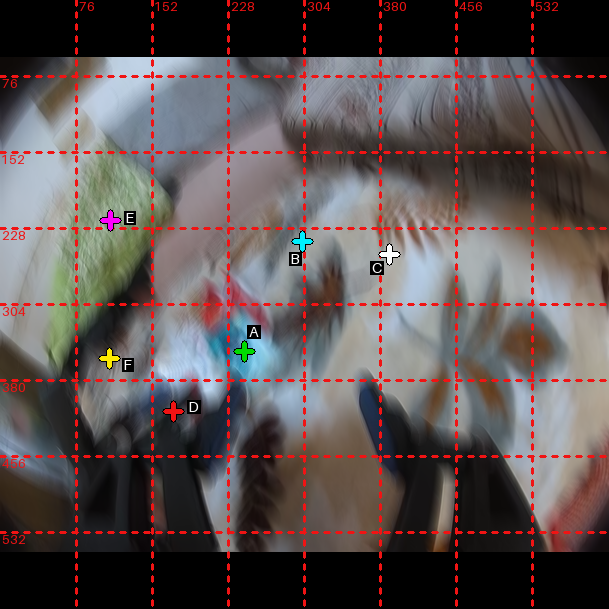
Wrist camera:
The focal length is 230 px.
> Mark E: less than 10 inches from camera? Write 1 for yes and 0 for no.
0
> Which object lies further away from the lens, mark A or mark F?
Mark F.
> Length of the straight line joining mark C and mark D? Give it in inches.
About 10.1 inches.
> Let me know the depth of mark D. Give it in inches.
About 6.6 inches.
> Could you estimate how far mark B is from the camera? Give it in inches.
About 12.9 inches.
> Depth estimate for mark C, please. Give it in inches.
About 9.0 inches.
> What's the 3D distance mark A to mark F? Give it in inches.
About 22.0 inches.
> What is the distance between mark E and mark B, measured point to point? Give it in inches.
About 21.0 inches.
